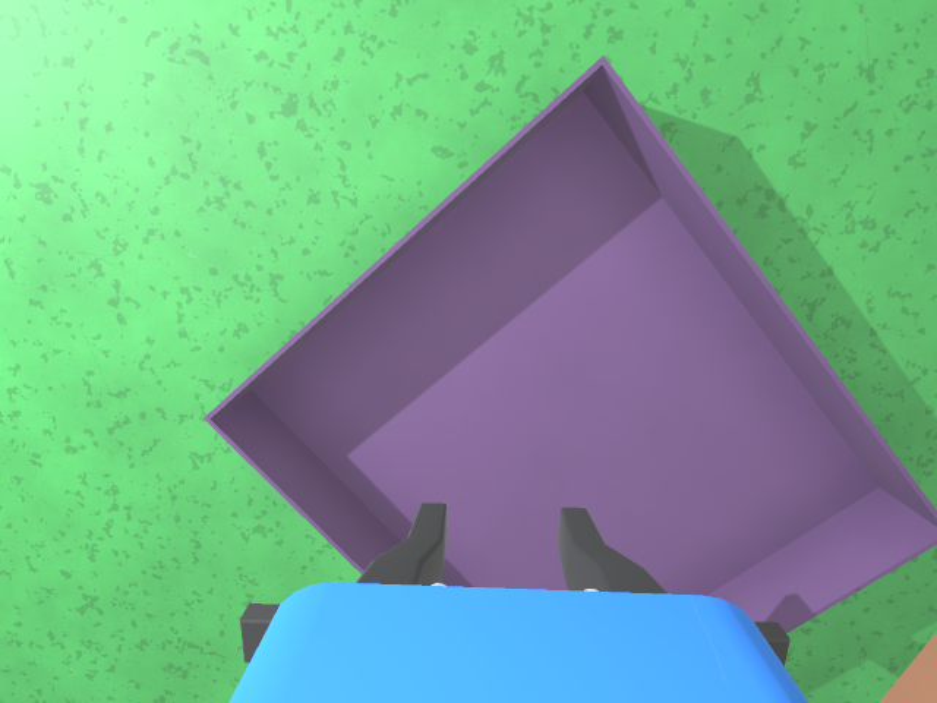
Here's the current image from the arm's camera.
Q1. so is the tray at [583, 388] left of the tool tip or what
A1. No

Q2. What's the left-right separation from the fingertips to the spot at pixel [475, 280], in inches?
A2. Just about 0.4 in to the left.

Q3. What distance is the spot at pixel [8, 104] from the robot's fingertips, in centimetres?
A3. The spot at pixel [8, 104] is 32.5 cm away.

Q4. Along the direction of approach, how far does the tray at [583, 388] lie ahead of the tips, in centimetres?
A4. Close to 12.8 cm.

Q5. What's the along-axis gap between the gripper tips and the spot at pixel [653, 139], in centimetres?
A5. Around 8.6 cm forward.

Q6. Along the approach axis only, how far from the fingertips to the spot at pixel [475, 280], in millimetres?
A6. Looks like 129 mm.

